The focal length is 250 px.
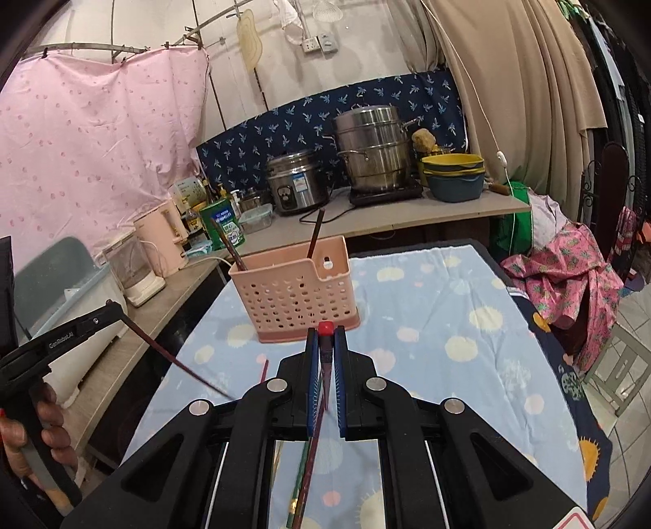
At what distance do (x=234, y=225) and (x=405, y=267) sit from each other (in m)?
0.640

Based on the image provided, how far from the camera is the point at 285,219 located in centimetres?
105.9

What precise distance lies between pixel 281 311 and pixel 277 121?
110.6cm

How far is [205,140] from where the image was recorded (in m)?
1.257

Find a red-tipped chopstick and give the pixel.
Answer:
[325,358]

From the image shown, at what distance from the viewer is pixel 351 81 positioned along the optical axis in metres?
1.042

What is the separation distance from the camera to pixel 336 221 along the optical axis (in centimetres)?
86.2

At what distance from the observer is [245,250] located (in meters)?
0.858

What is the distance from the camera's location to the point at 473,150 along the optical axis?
921mm

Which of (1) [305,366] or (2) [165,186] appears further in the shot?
(2) [165,186]

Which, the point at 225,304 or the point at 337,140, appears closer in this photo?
the point at 225,304

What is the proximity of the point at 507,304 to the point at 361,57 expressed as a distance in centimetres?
134.6

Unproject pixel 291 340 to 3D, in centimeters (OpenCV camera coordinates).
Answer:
(-6.1, 11.6, 42.7)

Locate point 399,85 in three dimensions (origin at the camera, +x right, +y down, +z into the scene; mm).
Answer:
(348, -910, 932)

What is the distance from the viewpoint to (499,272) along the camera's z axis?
0.441 meters

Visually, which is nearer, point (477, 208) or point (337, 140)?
point (477, 208)

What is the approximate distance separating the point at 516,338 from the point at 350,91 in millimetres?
1208

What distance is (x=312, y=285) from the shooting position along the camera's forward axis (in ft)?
1.240
